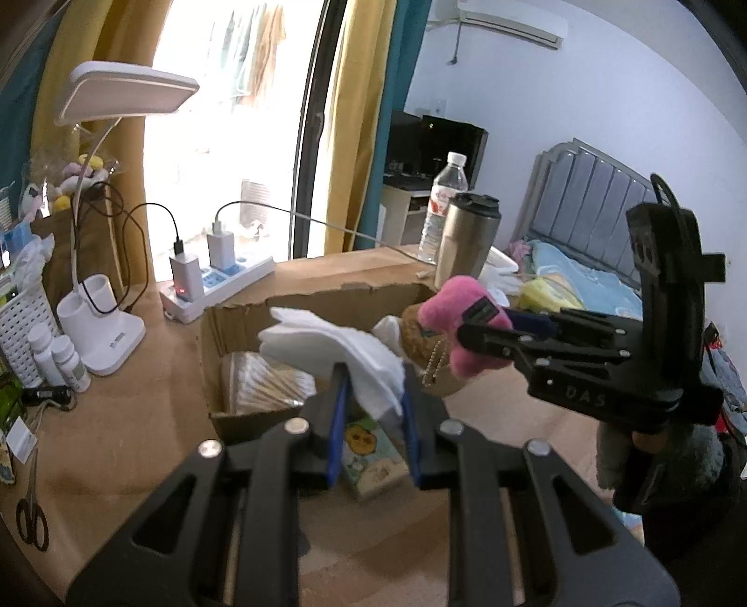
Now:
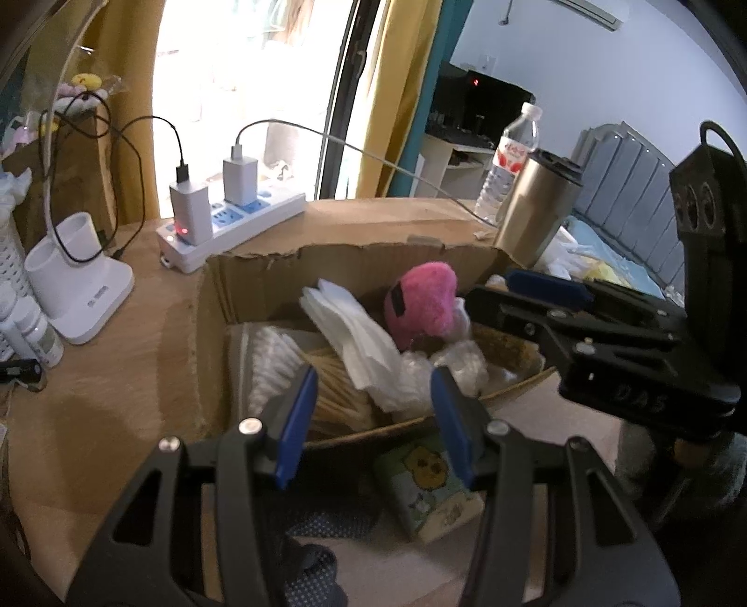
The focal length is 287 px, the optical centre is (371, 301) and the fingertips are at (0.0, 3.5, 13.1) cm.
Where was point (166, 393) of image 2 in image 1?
[178, 405]
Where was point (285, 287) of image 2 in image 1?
[257, 326]
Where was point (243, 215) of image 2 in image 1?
[226, 277]
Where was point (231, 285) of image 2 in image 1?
[221, 327]
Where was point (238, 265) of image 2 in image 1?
[225, 313]
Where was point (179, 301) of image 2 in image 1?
[182, 342]
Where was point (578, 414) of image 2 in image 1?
[508, 401]
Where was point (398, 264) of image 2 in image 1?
[336, 303]
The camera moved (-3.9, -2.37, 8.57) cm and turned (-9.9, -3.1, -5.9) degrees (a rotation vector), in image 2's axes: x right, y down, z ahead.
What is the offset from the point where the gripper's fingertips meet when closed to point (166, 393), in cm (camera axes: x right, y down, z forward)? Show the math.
In image 1: (178, 405)
Lens distortion: significant, but it mostly cancels in the depth
With the camera's turn undone = (178, 405) rotated by (9.9, 3.1, 5.9) degrees = (200, 331)
Parallax in y = 331 - 393 = -62 px
Pixels from centre = 331 - 301 = 30 px
Depth = (focal length * move down - pixels from centre * move ahead) / parallax = (287 * (-2.37) - 30 * 8.57) / (-62) = (-680.19 - 257.1) / (-62) = -937.29 / (-62) = 15.1 cm
Right of the camera: about -13.9 cm
Down from the camera: about 6.3 cm
From the fingertips = (right, down, depth) - fingertips = (-13.9, 6.3, 15.1) - (0.0, 3.5, 13.1) = (-13.9, 2.8, 2.0) cm
Is that point where the fingertips would close? no
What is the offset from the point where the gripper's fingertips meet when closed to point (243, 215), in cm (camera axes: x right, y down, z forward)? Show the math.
In image 1: (226, 277)
Lens distortion: too large to triangulate
Depth by eye: about 28.6 cm
Right of the camera: about -14.2 cm
Down from the camera: about -9.6 cm
From the fingertips = (right, down, depth) - fingertips = (-14.2, -9.6, 28.6) - (0.0, 3.5, 13.1) = (-14.2, -13.1, 15.5) cm
Is that point where the fingertips would close? no
